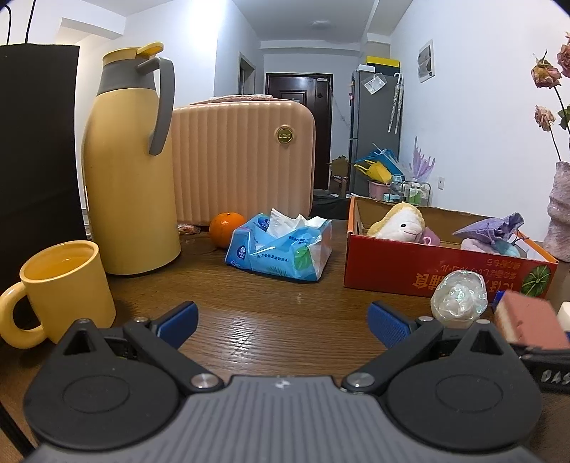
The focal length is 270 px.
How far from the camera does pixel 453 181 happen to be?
145.2 centimetres

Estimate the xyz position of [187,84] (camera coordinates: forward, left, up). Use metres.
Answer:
(2.304, 0.999, 1.585)

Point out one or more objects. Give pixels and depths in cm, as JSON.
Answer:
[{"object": "box", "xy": [428, 271], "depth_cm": 28.0}, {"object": "yellow thermos jug", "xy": [128, 167], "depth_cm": 27.5}, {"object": "pink suitcase", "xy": [242, 164], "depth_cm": 43.3}, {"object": "yellow mug", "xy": [64, 285], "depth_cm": 16.9}, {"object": "blue wet-wipe pack", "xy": [281, 249], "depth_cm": 33.2}]

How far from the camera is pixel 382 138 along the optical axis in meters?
2.69

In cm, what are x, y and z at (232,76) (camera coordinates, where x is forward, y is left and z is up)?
(275.7, 61.9, 194.6)

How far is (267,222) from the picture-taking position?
15.92 inches

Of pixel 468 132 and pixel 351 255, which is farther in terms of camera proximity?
pixel 468 132

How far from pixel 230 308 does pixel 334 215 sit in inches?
39.61

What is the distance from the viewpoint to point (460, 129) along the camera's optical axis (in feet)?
4.30

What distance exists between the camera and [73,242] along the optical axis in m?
0.23

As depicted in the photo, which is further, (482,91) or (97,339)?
(482,91)

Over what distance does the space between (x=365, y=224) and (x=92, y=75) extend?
3.86m

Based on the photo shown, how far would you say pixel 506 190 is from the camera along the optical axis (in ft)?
2.93

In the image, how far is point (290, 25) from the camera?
302.7cm

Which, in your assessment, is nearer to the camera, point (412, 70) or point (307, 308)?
point (307, 308)

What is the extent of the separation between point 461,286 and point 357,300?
4.74 inches

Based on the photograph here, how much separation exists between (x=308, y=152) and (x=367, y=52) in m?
3.65

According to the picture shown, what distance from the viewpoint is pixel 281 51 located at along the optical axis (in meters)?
3.80
